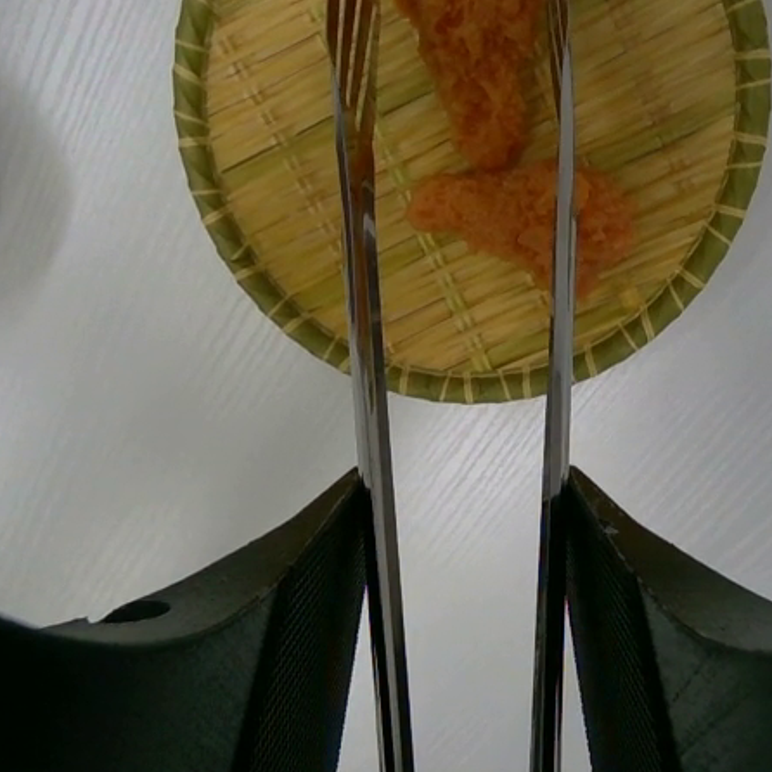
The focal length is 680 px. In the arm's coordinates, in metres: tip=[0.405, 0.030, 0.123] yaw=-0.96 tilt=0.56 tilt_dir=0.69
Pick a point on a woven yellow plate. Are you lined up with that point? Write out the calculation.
Woven yellow plate: at (674, 61)
Going straight down, the gripper lands at: (479, 365)
Gap right in the image ≈ 0.057 m
Gap up in the image ≈ 0.095 m
Image right, in the arm's axes = (cos(yaw), sin(yaw)) = (cos(-0.96), sin(-0.96)) = (0.574, -0.819)
Image up, in the arm's axes = (-sin(yaw), cos(yaw)) = (0.819, 0.574)
Move = gap right × image right + gap up × image up = 0.057 × (0.574, -0.819) + 0.095 × (0.819, 0.574) = (0.111, 0.008) m
Goal = tip + move = (0.405, 0.030) + (0.111, 0.008) = (0.516, 0.038) m
Distance to move = √(0.111² + 0.008²) = 0.111 m
Lined up (within 0.02 m)? 0.111 ≥ 0.02, so no
